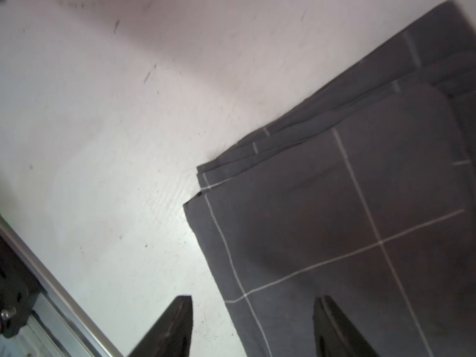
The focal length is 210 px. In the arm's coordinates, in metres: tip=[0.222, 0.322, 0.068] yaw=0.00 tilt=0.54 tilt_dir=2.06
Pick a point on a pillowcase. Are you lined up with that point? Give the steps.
Pillowcase: at (373, 229)
Spot straight below the gripper: (281, 268)
Error right in the picture ≈ 0.058 m
Error up in the picture ≈ 0.028 m
Picture right, in the arm's axes = (cos(yaw), sin(yaw)) = (cos(0.00), sin(0.00)) = (1.000, 0.000)
Picture up, in the arm's axes = (-sin(yaw), cos(yaw)) = (0.000, 1.000)
Move = error right * picture right + error up * picture up = 0.058 * (1.000, 0.000) + 0.028 * (0.000, 1.000) = (0.058, 0.028) m
Goal = tip + move = (0.222, 0.322) + (0.058, 0.028) = (0.280, 0.350) m
Distance to move = sqrt(0.058^2 + 0.028^2) = 0.064 m
Lined up (within 0.02 m)? 0.064 >= 0.02, so no
